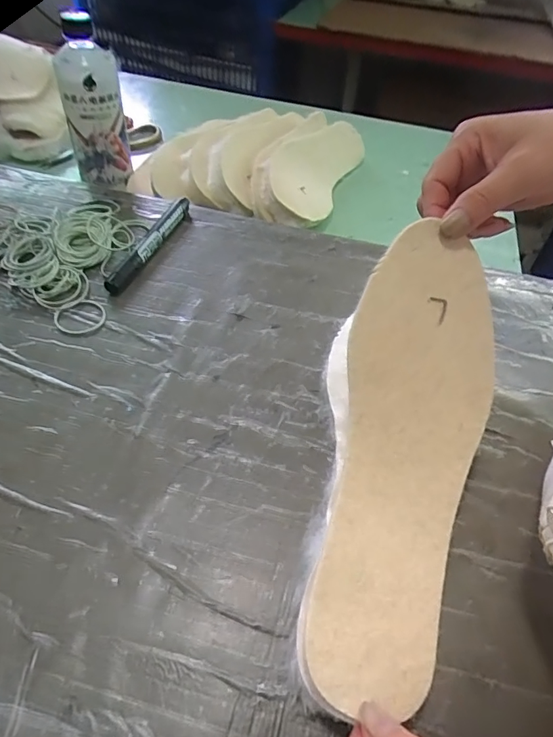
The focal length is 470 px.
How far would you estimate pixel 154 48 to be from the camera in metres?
1.464

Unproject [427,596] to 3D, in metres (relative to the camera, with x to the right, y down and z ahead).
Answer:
(0.080, 0.120, 0.248)

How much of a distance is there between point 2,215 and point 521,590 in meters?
0.552

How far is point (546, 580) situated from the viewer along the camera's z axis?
0.914 feet

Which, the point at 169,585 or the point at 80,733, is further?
the point at 169,585

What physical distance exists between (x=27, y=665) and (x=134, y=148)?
67.2 centimetres

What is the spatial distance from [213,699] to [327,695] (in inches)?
2.45

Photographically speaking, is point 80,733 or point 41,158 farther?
point 41,158

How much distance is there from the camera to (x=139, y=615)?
26.3 centimetres

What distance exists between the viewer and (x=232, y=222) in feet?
1.621

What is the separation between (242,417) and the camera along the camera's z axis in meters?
0.345

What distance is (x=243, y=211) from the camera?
1.774 ft

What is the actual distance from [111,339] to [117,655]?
23.1 centimetres

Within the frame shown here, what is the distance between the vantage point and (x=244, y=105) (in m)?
0.905

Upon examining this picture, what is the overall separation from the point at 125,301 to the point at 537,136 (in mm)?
331

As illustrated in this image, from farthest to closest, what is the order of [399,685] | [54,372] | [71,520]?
[54,372] > [71,520] > [399,685]

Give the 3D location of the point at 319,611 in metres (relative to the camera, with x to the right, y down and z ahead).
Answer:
(0.022, 0.122, 0.234)

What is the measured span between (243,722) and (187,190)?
50.8 cm

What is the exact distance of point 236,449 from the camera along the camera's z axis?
0.330 m

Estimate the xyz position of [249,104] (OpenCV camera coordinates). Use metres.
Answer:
(-0.051, -0.503, 0.891)

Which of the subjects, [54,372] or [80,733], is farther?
[54,372]

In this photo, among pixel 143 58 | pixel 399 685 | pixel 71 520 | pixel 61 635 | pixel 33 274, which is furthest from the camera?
pixel 143 58

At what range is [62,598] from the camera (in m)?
0.264
